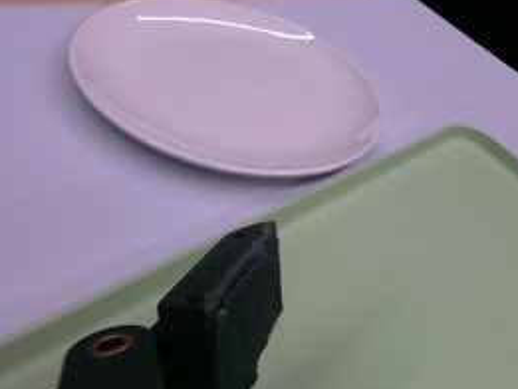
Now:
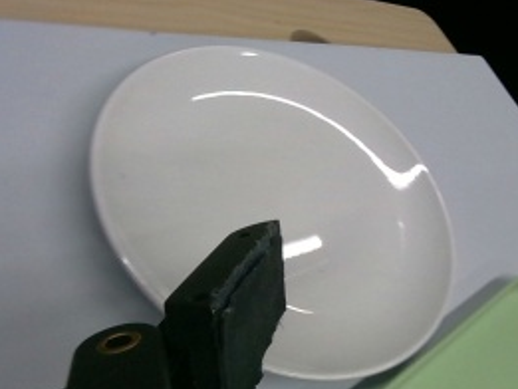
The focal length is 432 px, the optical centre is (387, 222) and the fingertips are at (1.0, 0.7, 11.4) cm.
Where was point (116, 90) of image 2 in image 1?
[77, 25]
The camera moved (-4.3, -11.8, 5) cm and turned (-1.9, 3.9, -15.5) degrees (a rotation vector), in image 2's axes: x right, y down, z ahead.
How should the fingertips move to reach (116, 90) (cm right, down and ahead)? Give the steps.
Same point in image 1: (77, 25)
Lens distortion: small
With the camera's turn undone = (77, 25) rotated by (1.9, -3.9, 15.5) degrees = (96, -88)
Disparity in y = -88 − 90 = -178 px
Pixels from centre = -88 − 222 = -310 px
Depth = (focal length × move down − pixels from centre × move ahead) / disparity = (432 × (-11.8) − (-310) × 5) / (-178) = (-5097.6 − (-1550)) / (-178) = -3547.6 / (-178) = 19.9 cm
Right of the camera ≈ -12.6 cm
Down from the camera ≈ -6.2 cm
From the fingertips = (right, down, depth) − fingertips = (-12.6, -6.2, 19.9) − (1.0, 0.7, 11.4) = (-13.6, -6.9, 8.5) cm
Between the fingers? no
